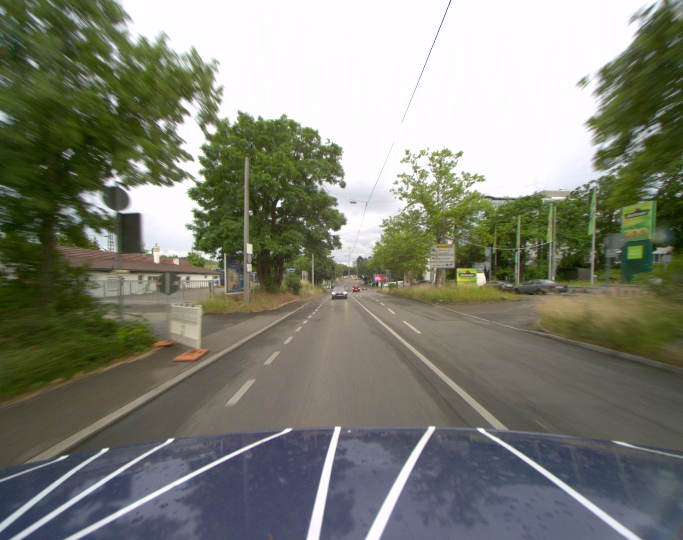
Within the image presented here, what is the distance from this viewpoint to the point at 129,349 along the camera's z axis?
611cm

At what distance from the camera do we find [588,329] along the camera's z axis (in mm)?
6791

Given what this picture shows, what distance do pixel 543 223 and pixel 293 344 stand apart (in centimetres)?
4069

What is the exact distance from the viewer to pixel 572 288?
84.4 feet

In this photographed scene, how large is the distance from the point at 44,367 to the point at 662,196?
2426 inches

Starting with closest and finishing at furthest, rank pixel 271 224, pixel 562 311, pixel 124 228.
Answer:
pixel 124 228, pixel 562 311, pixel 271 224

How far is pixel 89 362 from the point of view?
16.7 ft

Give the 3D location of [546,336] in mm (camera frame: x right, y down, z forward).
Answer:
(5951, 1942, 8029)

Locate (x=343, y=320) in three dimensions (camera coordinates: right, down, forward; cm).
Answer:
(9, 234, 1279)

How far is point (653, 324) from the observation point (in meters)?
5.76

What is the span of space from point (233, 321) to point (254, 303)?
393cm

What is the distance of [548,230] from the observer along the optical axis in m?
36.2

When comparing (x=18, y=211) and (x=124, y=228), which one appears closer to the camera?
(x=18, y=211)

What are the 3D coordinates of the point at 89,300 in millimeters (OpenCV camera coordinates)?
(-6931, 840, 7534)

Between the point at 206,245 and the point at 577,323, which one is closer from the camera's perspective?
the point at 577,323

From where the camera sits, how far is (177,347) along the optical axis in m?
6.86

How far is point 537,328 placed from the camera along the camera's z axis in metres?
9.28

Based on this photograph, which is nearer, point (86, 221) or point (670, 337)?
point (670, 337)

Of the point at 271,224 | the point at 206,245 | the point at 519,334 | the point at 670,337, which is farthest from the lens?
the point at 271,224

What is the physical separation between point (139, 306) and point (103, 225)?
551 inches

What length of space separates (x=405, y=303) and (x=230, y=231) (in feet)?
46.8

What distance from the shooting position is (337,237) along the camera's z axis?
24554 millimetres

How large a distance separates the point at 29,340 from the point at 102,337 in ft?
4.13
